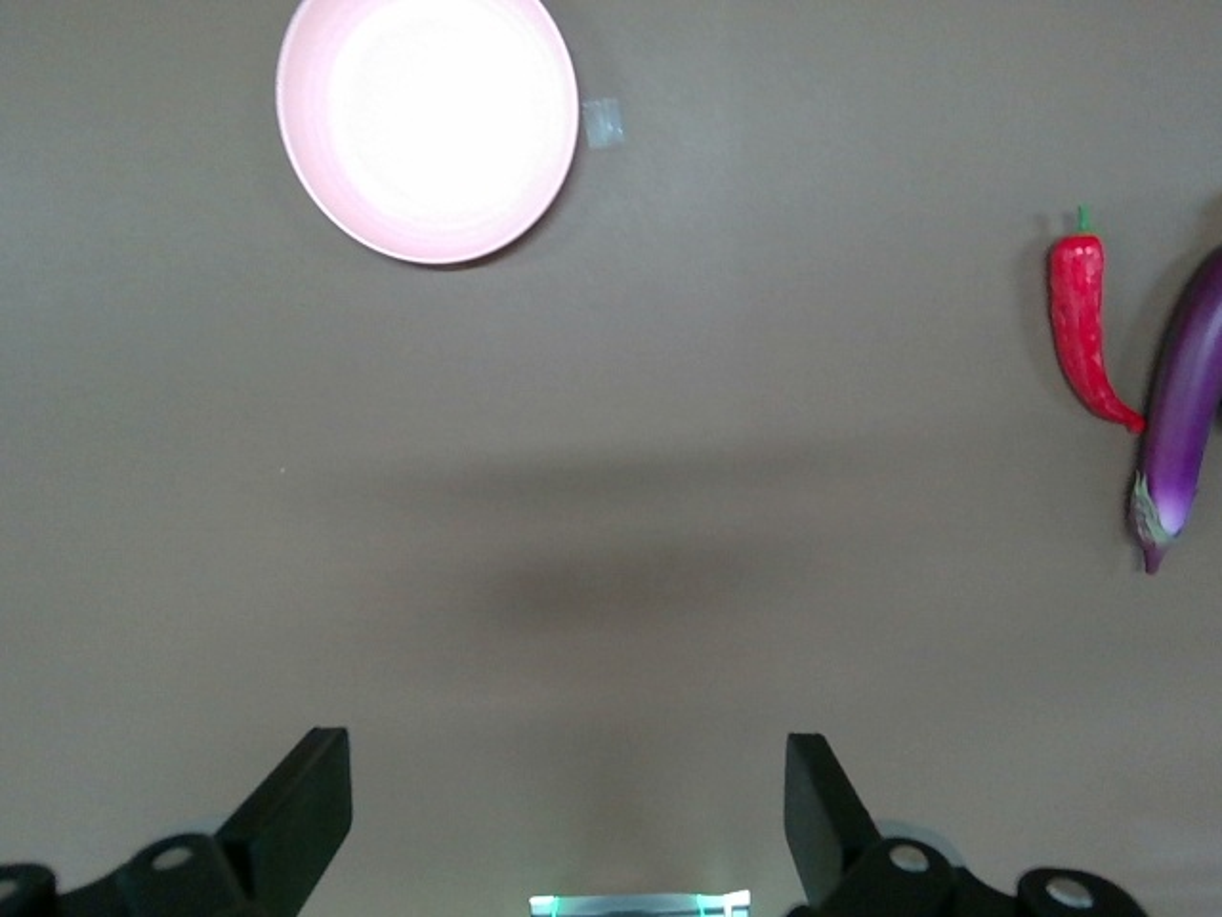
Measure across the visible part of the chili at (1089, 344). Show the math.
Actual span ≈ 14.0 cm
Opposite edges: (1064, 236), (1108, 420)
Span in the image = √((1108 − 1064)² + (420 − 236)²) = 189 px
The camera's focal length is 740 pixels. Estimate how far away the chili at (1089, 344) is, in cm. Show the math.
Depth = focal length × actual span ÷ span in the image = 740 × 14.0 ÷ 189 = 54.8 cm
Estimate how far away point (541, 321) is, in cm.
53.5
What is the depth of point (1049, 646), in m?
0.59
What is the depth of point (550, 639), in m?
0.59
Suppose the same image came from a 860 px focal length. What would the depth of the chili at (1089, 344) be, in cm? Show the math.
Depth = focal length × actual span ÷ span in the image = 860 × 14.0 ÷ 189 = 63.7 cm
